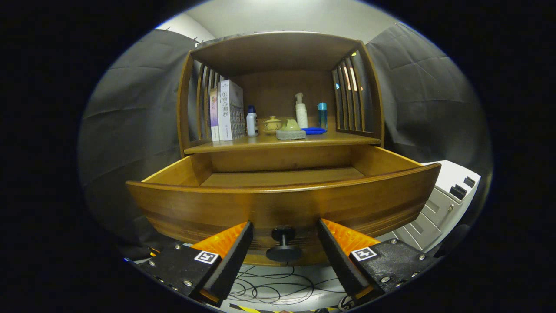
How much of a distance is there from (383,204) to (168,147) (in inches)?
41.49

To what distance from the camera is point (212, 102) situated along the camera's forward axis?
17.34 inches

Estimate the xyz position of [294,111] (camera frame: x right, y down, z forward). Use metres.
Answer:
(0.060, -0.266, 0.612)

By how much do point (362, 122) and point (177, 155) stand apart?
3.413ft

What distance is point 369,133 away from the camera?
35.2 centimetres

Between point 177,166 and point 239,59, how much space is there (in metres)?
0.482

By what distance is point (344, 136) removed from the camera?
0.386 meters

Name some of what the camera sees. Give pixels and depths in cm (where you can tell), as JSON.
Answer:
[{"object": "small lidded pot", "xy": [273, 124], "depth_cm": 51.2}, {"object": "wooden cabinet", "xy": [278, 56], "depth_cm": 39.7}, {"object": "dark round knob", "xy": [283, 243]}, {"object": "drawer", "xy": [282, 204], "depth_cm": 13.2}, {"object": "blue cap", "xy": [251, 121], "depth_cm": 50.0}, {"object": "pump bottle", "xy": [301, 111], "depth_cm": 53.2}]

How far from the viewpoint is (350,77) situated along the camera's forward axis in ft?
1.234

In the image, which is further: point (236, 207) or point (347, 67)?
point (347, 67)

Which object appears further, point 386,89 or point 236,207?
point 386,89

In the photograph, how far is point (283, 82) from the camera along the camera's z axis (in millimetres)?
570

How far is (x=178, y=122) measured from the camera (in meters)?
0.290

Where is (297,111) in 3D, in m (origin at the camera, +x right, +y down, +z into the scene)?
(0.065, -0.234, 0.538)

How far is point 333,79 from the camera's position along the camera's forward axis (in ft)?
1.769

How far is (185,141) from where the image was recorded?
32.4 cm

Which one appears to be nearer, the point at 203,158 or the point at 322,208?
the point at 322,208

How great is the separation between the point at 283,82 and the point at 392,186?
65.0cm
